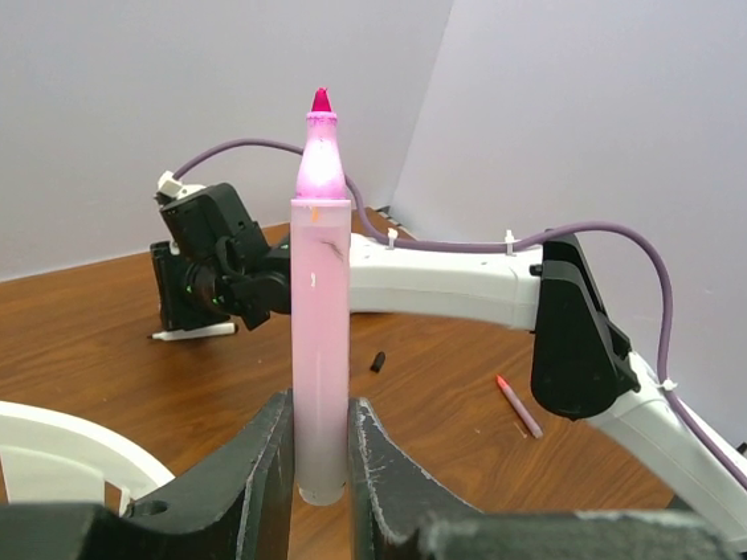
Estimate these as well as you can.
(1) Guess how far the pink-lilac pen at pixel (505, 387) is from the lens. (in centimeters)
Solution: About 70.1 cm.
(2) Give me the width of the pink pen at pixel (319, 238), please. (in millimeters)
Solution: About 14 mm.
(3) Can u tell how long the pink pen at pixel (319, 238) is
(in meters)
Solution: About 0.104 m.
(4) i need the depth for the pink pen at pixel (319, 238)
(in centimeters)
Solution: About 11.9 cm.
